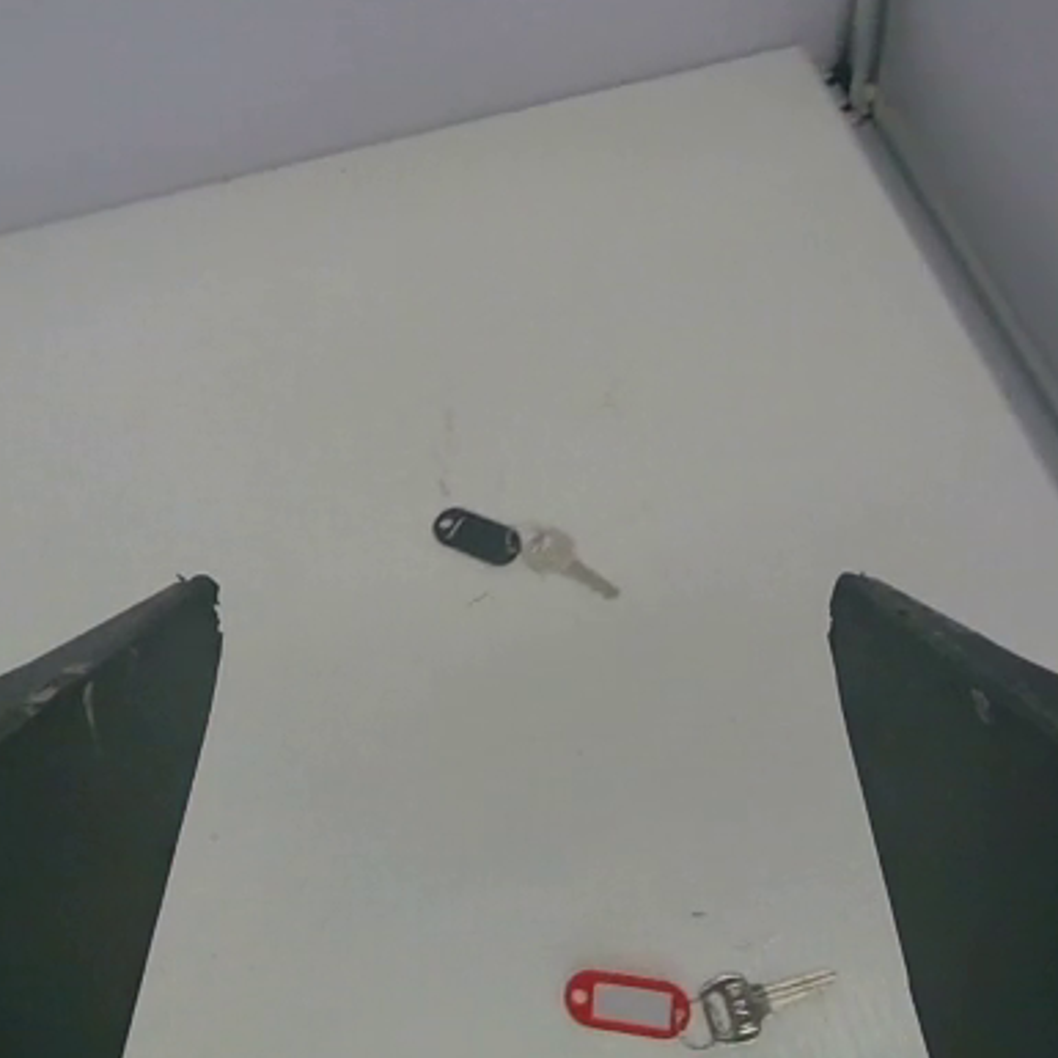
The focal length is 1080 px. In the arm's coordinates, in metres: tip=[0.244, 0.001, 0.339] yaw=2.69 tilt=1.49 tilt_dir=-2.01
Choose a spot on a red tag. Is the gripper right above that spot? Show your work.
Red tag: at (611, 1001)
Spot straight below the gripper: (636, 986)
Offset right in the image ≈ -0.010 m
Offset up in the image ≈ -0.005 m
Image right, in the arm's axes = (cos(yaw), sin(yaw)) = (cos(2.69), sin(2.69)) = (-0.900, 0.436)
Image up, in the arm's axes = (-sin(yaw), cos(yaw)) = (-0.436, -0.900)
Move = offset right × image right + offset up × image up = -0.010 × (-0.900, 0.436) + (-0.005) × (-0.436, -0.900) = (0.011, 0.000) m
New position = tip + move = (0.244, 0.001) + (0.011, 0.000) = (0.255, 0.001) m
Length of the move = √(0.011² + 0.000²) = 0.011 m
Lined up (within 0.02 m)? 0.011 < 0.02, so yes
